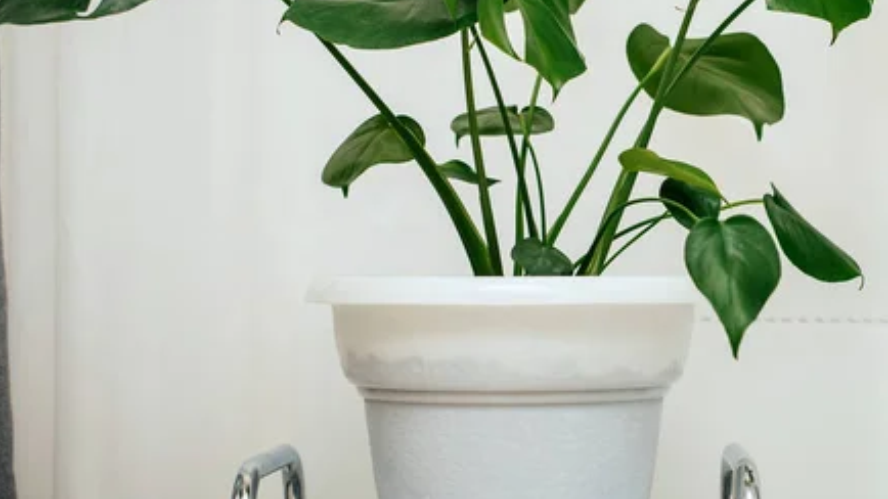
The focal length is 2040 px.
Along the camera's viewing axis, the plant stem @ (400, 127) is one hundred fifty-two centimetres out.
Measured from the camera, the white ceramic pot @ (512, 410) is one hundred forty-two centimetres away.
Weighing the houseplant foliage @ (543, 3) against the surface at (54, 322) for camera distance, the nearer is the houseplant foliage @ (543, 3).
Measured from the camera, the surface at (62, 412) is one hundred eighty-nine centimetres away.
